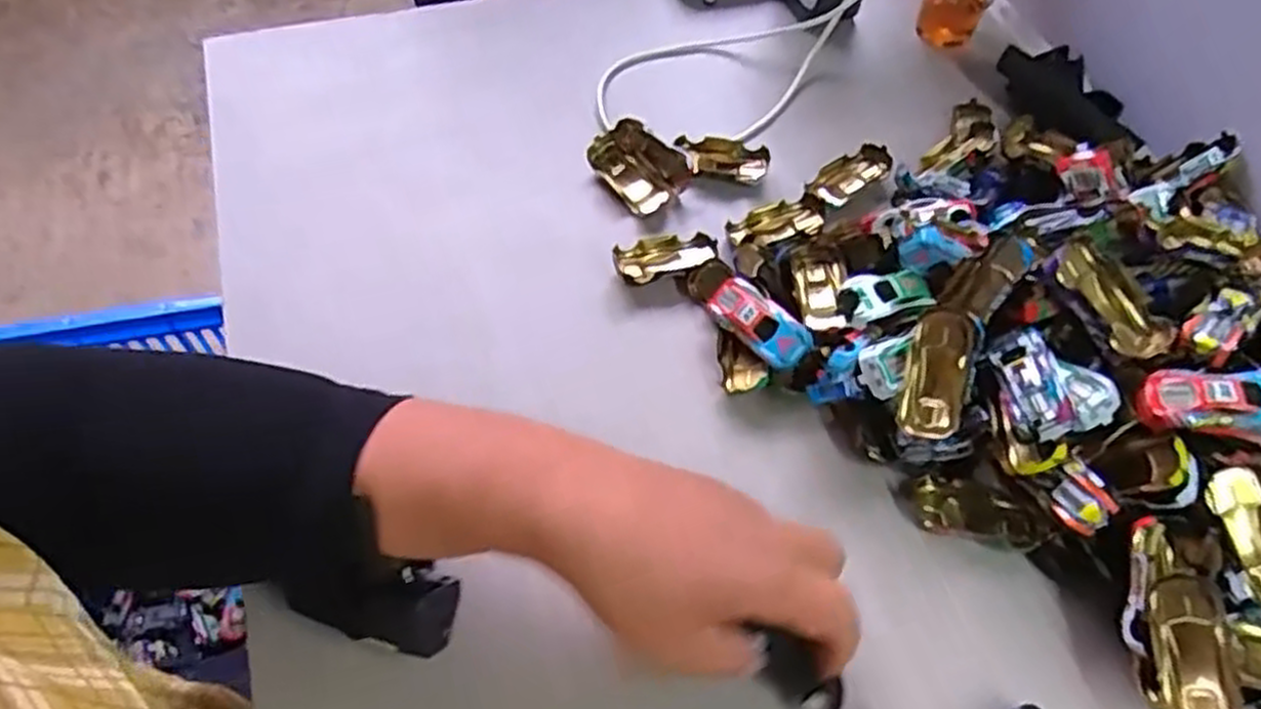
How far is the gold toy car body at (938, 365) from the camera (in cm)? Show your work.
Endpoints: (952, 308), (925, 439)
Real size ≈ 6.7 cm
Size in the image = √((952 - 925)² + (439 - 308)²) = 134 px
Focal length ≈ 810 px
Distance from the camera = focal length × real size / size in the image = 810 × 6.7 / 134 = 40.5 cm
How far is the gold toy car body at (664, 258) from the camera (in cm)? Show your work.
Endpoints: (615, 269), (716, 242)
Real size ≈ 6.4 cm
Size in the image = √((716 - 615)² + (269 - 242)²) = 105 px
Distance from the camera = focal length × real size / size in the image = 810 × 6.4 / 105 = 49.4 cm
